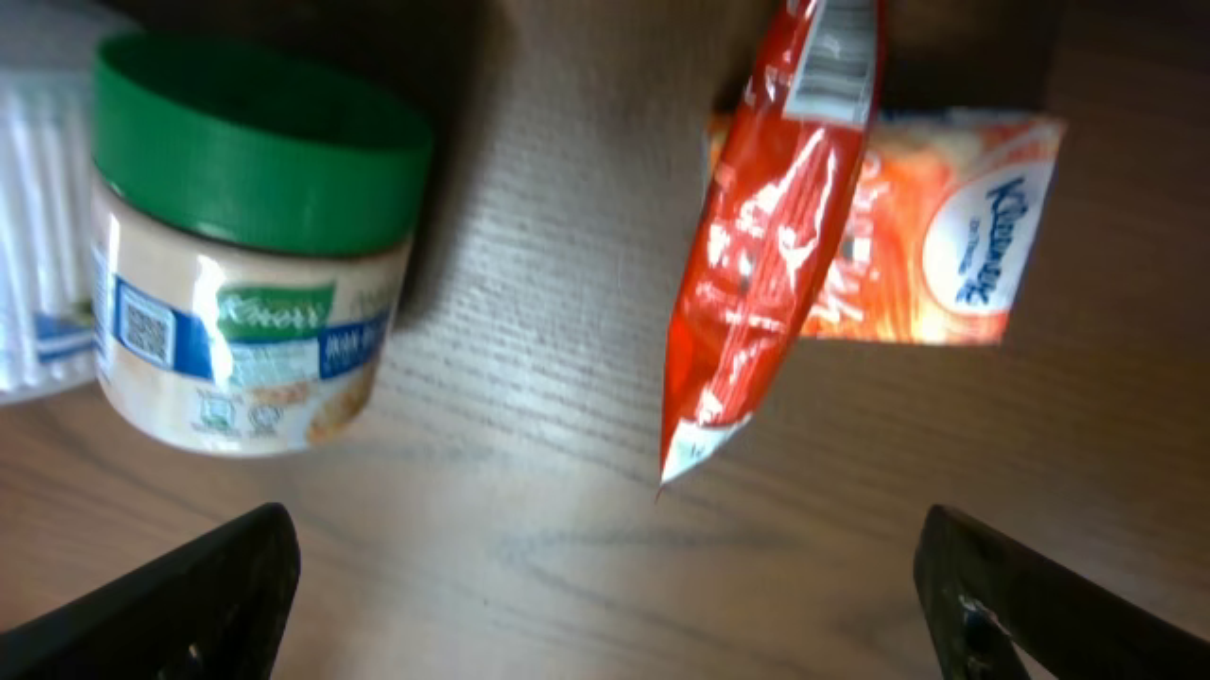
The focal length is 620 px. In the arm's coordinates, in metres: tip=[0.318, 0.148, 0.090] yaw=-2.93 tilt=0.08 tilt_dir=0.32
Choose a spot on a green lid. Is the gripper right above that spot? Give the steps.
Green lid: at (254, 148)
Going straight down, the gripper lands at: (626, 309)
Error right in the image ≈ -0.067 m
Error up in the image ≈ 0.055 m
Image right, in the arm's axes = (cos(yaw), sin(yaw)) = (cos(-2.93), sin(-2.93)) = (-0.978, -0.210)
Image up, in the arm's axes = (-sin(yaw), cos(yaw)) = (0.210, -0.978)
Move = error right · image right + error up · image up = -0.067 · (-0.978, -0.210) + 0.055 · (0.210, -0.978) = (0.077, -0.040) m
Goal = tip + move = (0.318, 0.148) + (0.077, -0.040) = (0.395, 0.108) m
Length of the move = √(0.077² + (-0.040)²) = 0.087 m
Lined up (within 0.02 m)? 0.087 ≥ 0.02, so no
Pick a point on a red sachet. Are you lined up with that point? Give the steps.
Red sachet: at (770, 227)
Going straight down, the gripper lands at: (626, 309)
Error right in the image ≈ 0.032 m
Error up in the image ≈ 0.038 m
Image right, in the arm's axes = (cos(yaw), sin(yaw)) = (cos(-2.93), sin(-2.93)) = (-0.978, -0.210)
Image up, in the arm's axes = (-sin(yaw), cos(yaw)) = (0.210, -0.978)
Move = error right · image right + error up · image up = 0.032 · (-0.978, -0.210) + 0.038 · (0.210, -0.978) = (-0.023, -0.044) m
Goal = tip + move = (0.318, 0.148) + (-0.023, -0.044) = (0.295, 0.104) m
Length of the move = √((-0.023)² + (-0.044)²) = 0.050 m
Lined up (within 0.02 m)? 0.050 ≥ 0.02, so no
